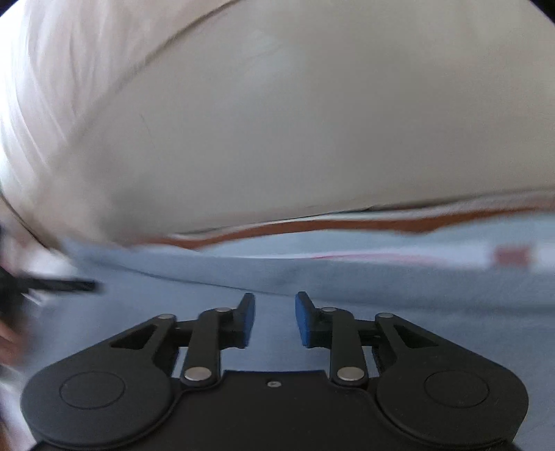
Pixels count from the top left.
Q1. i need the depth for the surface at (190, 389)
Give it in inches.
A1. 2.0 inches

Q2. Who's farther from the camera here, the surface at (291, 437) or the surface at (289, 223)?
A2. the surface at (289, 223)

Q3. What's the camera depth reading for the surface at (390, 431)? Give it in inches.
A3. 1.5 inches

